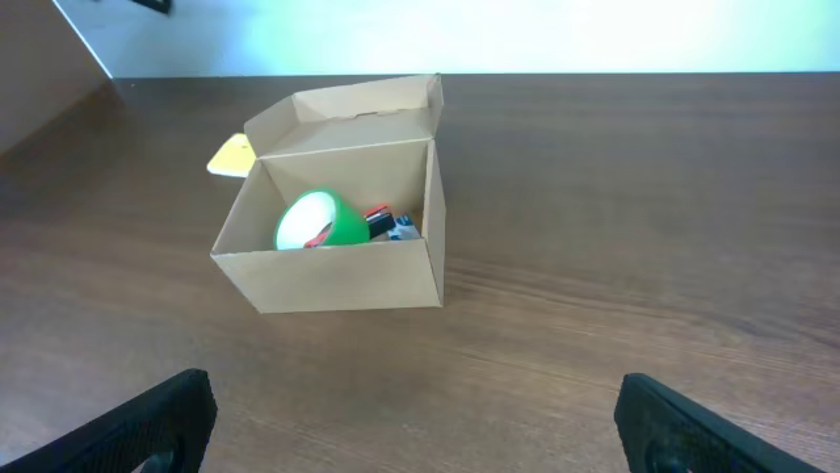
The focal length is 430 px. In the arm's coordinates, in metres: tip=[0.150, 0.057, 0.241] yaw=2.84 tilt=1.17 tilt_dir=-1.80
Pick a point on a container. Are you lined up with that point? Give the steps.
Container: pixel (334, 273)
Spot straight below the gripper: below the image
Gap right in the image ≈ -0.109 m
Gap up in the image ≈ 0.188 m
Image right, in the arm's axes = (cos(yaw), sin(yaw)) = (cos(2.84), sin(2.84)) = (-0.955, 0.297)
Image up, in the arm's axes = (-sin(yaw), cos(yaw)) = (-0.297, -0.955)
Move = gap right × image right + gap up × image up = -0.109 × (-0.955, 0.297) + 0.188 × (-0.297, -0.955) = (0.048, -0.212) m
Target = tip + move = (0.150, 0.057) + (0.048, -0.212) = (0.198, -0.155) m
Length of the move = √(0.048² + (-0.212)²) = 0.217 m
Lined up (within 0.02 m)? 0.217 ≥ 0.02, so no
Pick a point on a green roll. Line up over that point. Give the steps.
Green roll: pixel (319, 220)
Spot straight below the gripper: below the image
Gap right in the image ≈ -0.130 m
Gap up in the image ≈ 0.251 m
Image right, in the arm's axes = (cos(yaw), sin(yaw)) = (cos(2.84), sin(2.84)) = (-0.955, 0.297)
Image up, in the arm's axes = (-sin(yaw), cos(yaw)) = (-0.297, -0.955)
Move = gap right × image right + gap up × image up = -0.130 × (-0.955, 0.297) + 0.251 × (-0.297, -0.955) = (0.050, -0.278) m
Target = tip + move = (0.150, 0.057) + (0.050, -0.278) = (0.200, -0.221) m
Length of the move = √(0.050² + (-0.278)²) = 0.282 m
Lined up to begin with (within 0.02 m)? 0.282 ≥ 0.02, so no
